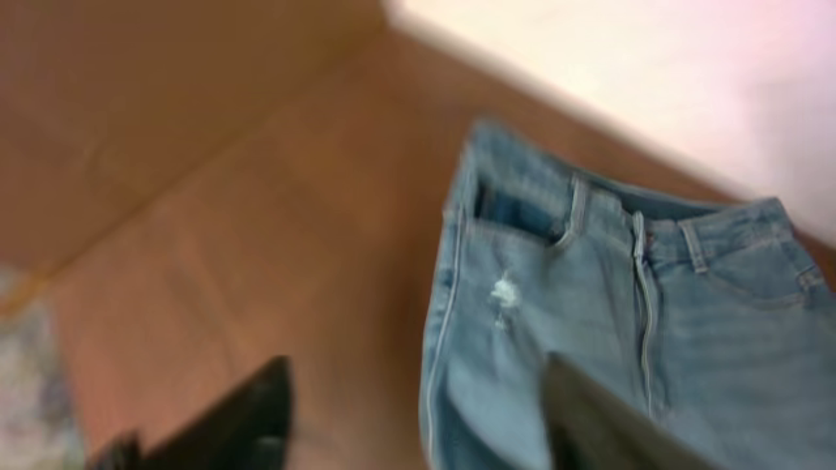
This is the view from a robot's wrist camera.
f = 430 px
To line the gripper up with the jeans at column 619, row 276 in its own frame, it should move 228 mm to the right and 169 mm down.
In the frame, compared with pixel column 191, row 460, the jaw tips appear higher.
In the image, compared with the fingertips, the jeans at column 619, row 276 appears higher.
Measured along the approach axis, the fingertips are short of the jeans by 340 mm.
